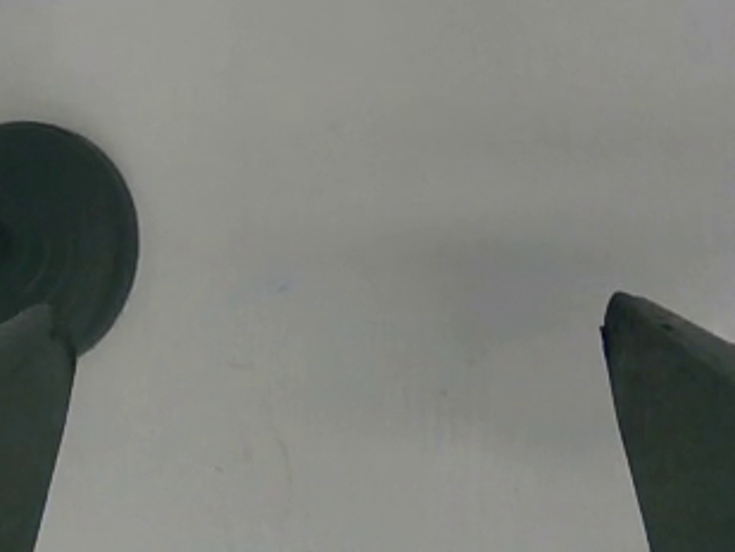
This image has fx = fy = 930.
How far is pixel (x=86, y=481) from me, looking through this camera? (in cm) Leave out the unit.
40.3

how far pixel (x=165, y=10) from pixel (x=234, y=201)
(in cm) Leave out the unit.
9.3

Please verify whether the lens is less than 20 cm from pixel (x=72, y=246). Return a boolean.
false

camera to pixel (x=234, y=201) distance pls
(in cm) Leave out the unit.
39.2

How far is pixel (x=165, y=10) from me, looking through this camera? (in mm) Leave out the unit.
402

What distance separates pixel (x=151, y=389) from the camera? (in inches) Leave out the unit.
15.6

